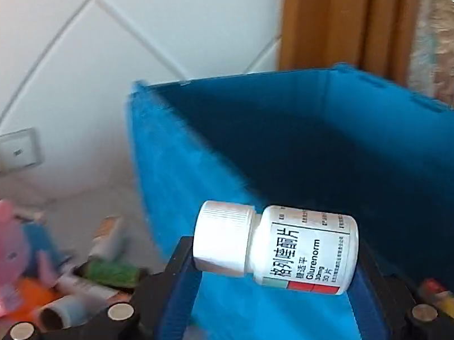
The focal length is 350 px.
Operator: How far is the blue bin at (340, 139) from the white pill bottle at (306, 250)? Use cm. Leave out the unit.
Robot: 54.2
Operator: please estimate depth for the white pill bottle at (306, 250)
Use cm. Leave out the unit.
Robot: 10.2
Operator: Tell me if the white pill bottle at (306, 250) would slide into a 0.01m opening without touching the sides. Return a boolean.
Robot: false
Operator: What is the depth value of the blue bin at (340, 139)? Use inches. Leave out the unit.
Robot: 24.7
